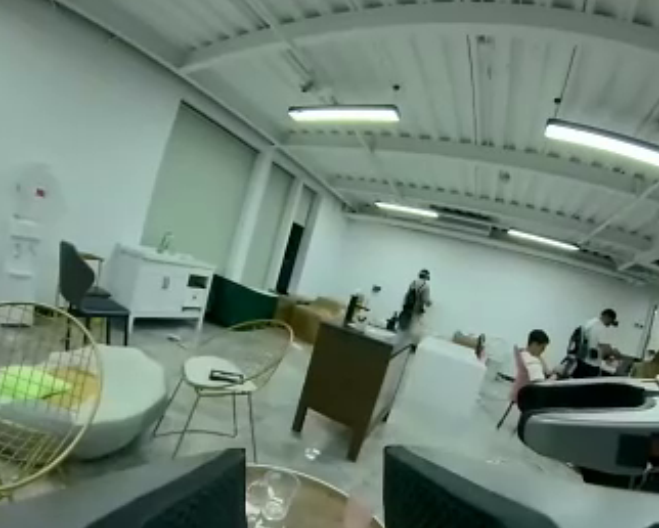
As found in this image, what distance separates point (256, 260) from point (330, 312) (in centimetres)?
143.6

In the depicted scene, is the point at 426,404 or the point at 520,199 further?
the point at 520,199

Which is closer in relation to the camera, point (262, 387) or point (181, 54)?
point (262, 387)

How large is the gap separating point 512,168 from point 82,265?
3.870 meters

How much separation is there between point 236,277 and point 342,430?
307.1 centimetres

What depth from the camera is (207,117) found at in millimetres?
3483

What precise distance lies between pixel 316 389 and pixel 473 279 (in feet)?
13.917

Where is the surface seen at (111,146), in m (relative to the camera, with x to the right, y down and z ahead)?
(-2.007, -1.164, 2.468)

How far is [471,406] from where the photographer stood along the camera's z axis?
2.723 meters

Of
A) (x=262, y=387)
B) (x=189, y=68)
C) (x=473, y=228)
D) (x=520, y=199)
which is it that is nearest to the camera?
(x=262, y=387)

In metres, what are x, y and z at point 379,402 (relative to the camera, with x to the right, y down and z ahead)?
(0.293, 0.778, 1.635)

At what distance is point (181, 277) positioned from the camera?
3.017 m

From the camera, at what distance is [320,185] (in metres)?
5.226

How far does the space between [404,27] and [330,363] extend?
211.6 cm

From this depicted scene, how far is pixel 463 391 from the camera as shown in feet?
9.087

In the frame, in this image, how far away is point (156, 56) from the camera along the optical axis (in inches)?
97.42

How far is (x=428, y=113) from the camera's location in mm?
2973

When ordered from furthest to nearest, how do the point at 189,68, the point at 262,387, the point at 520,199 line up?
the point at 520,199 > the point at 189,68 > the point at 262,387

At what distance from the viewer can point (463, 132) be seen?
3.097 metres

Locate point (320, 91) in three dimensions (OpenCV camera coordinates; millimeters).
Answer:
(-67, -1544, 2616)

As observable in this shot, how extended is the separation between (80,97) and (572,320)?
7071mm

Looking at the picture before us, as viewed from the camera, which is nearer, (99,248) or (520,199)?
(99,248)

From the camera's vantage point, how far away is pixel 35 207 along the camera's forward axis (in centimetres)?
185.3
